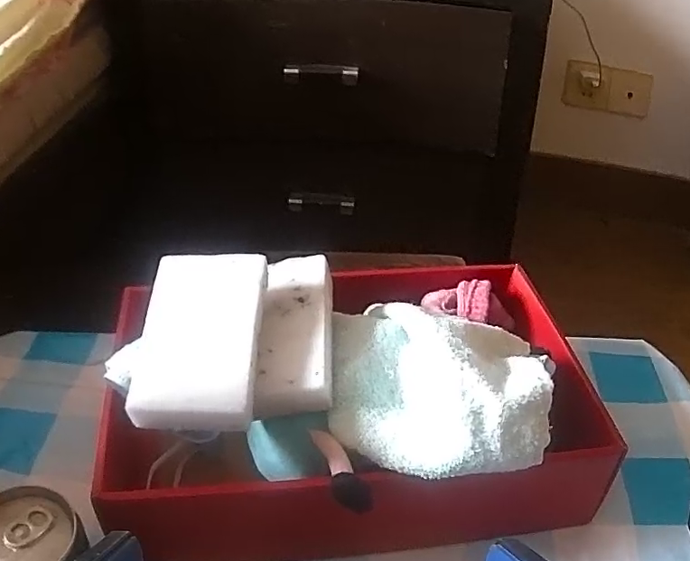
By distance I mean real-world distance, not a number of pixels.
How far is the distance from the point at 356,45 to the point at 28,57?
37.3 cm

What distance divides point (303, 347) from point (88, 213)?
543 mm

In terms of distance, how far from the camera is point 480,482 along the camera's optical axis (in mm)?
324

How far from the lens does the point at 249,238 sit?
3.087ft

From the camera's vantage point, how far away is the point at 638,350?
0.502 metres

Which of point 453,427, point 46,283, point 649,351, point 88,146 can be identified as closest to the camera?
point 453,427

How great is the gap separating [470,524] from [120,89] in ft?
2.349

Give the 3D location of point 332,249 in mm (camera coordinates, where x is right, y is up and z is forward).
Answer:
(-17, 43, 940)

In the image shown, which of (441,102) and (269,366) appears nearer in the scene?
(269,366)

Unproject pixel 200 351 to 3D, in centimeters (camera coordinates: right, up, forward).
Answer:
(-6.8, -3.3, 31.2)

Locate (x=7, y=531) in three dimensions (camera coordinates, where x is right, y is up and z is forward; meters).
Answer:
(-0.143, -0.102, 0.245)

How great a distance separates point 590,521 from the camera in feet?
1.197

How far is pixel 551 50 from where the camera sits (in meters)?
1.122

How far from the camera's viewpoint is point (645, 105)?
3.772 feet

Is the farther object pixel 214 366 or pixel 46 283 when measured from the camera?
pixel 46 283

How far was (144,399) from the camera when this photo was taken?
0.973ft

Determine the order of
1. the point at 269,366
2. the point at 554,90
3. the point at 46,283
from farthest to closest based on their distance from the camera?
1. the point at 554,90
2. the point at 46,283
3. the point at 269,366

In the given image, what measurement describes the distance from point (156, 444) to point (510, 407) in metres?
0.217

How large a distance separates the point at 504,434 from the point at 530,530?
10.7 cm

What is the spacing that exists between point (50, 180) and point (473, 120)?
49.7 cm

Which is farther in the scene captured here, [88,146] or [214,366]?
[88,146]

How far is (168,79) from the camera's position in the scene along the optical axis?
2.681 feet

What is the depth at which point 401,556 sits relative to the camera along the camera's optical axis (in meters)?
0.347
